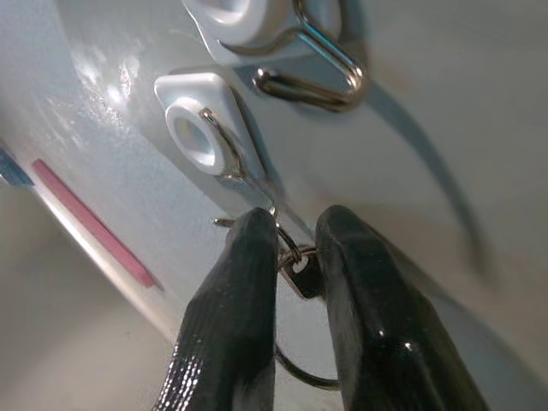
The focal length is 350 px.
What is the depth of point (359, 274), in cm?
6.8
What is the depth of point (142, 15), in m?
0.116
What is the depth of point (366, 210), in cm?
9.8
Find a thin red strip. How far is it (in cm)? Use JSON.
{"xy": [95, 224], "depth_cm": 53.0}
